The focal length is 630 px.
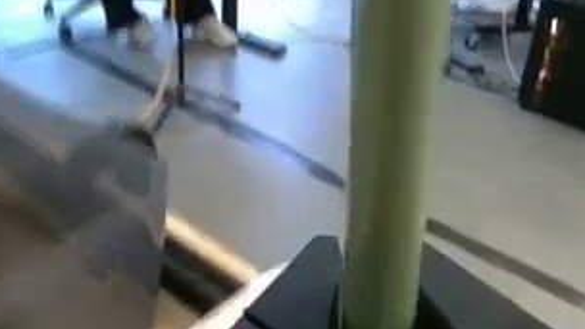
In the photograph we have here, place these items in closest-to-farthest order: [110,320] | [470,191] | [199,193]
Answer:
[110,320]
[199,193]
[470,191]

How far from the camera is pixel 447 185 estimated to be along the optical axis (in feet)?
6.99

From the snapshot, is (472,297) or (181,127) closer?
(472,297)

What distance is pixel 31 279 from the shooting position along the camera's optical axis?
0.715 ft

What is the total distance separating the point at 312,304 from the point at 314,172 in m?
2.04

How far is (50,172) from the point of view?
32.1 centimetres

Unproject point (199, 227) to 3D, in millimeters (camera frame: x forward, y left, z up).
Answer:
(1805, 266, -182)

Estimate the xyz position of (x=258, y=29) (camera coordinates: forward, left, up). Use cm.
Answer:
(329.5, 17.4, 71.3)

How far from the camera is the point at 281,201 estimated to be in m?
1.96

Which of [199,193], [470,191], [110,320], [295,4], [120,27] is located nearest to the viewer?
[110,320]

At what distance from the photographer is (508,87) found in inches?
112.17

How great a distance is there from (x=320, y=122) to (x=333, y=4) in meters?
1.60

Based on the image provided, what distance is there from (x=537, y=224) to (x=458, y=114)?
0.79 metres

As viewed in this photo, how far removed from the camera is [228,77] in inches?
107.17

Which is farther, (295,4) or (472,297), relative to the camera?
(295,4)

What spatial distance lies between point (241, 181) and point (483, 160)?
3.003 feet

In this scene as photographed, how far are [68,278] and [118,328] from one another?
0.04 meters

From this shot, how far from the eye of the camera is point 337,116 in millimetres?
2475

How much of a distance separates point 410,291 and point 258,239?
1.72 m

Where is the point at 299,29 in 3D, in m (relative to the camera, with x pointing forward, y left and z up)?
(3.347, -0.040, 0.725)

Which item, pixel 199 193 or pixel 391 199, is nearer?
pixel 391 199

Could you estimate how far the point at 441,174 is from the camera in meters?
2.19

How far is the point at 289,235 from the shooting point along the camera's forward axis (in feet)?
5.92
